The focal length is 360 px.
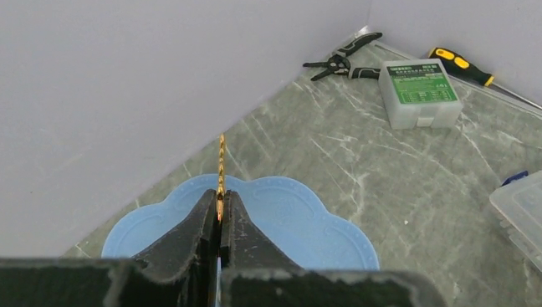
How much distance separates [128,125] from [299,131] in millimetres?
244

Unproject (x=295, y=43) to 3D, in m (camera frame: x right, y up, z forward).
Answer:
(0.037, 0.173, 0.573)

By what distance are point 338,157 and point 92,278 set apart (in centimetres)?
48.5

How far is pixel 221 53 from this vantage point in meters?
0.47

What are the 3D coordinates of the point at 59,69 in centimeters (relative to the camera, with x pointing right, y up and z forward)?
(-19.9, 8.0, 32.2)

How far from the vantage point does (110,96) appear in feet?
1.24

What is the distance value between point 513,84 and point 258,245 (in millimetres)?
645

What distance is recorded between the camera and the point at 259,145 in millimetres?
523

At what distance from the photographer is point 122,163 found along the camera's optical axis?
1.423 ft

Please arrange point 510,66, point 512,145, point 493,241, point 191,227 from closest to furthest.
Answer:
point 191,227
point 493,241
point 512,145
point 510,66

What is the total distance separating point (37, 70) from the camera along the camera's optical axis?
30.7cm

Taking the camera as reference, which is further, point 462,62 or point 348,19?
point 348,19

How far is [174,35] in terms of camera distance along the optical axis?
1.314 feet

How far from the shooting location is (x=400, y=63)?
0.56 metres

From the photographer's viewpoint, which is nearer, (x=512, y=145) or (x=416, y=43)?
(x=512, y=145)

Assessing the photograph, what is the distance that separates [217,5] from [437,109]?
1.048ft

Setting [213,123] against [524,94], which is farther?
[524,94]

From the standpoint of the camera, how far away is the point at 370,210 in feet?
1.49

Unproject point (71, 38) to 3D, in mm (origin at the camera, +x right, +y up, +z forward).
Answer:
(-184, 107, 316)

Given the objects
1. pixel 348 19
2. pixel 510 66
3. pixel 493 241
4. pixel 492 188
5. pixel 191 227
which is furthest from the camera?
pixel 348 19

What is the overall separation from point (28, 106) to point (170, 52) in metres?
0.16

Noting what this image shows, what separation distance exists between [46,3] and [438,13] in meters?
0.57

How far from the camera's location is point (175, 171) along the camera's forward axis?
0.50 meters
